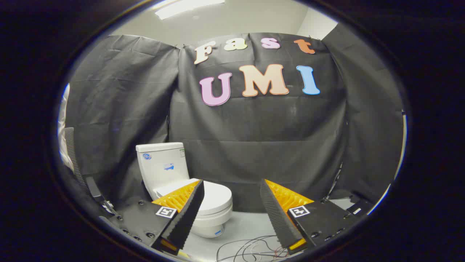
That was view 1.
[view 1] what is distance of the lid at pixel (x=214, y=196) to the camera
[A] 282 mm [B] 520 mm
B
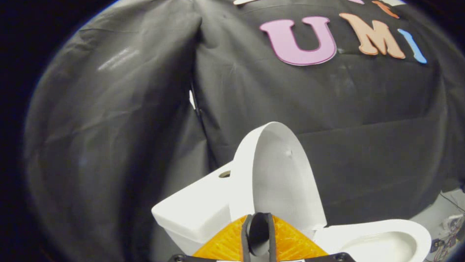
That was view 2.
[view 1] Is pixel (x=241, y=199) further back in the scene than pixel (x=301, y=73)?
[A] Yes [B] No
A
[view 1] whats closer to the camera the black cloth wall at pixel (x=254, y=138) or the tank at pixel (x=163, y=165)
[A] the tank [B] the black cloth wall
A
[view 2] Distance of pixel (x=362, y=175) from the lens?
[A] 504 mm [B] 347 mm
A
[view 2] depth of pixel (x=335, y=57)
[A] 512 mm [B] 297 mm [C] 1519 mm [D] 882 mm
A
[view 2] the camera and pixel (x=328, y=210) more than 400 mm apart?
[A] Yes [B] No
A
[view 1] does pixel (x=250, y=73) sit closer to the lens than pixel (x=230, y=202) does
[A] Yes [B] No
B
